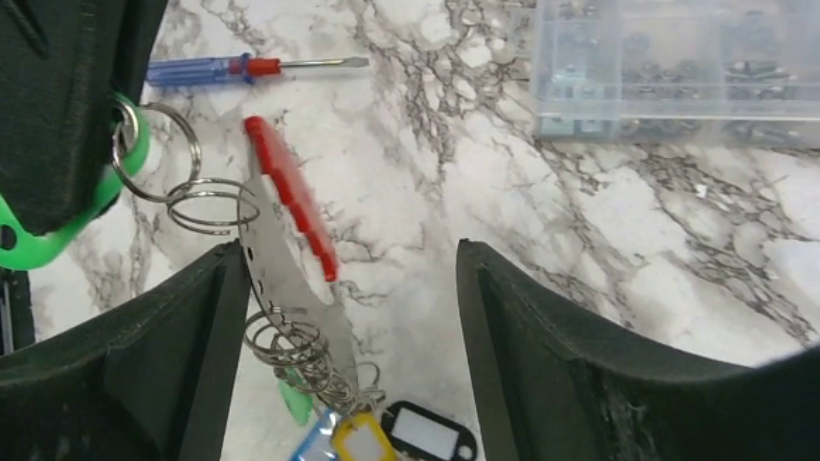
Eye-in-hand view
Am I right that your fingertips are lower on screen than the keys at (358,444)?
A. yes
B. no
B
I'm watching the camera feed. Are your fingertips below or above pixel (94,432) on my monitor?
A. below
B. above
B
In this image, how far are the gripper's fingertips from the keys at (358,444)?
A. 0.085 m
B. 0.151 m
B
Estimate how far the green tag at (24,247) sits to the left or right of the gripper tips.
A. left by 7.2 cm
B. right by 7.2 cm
A
